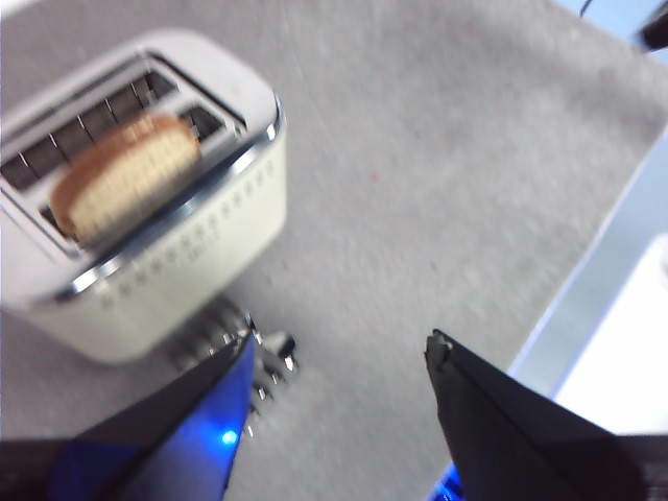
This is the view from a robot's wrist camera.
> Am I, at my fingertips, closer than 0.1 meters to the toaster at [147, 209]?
no
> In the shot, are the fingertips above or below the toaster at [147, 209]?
below
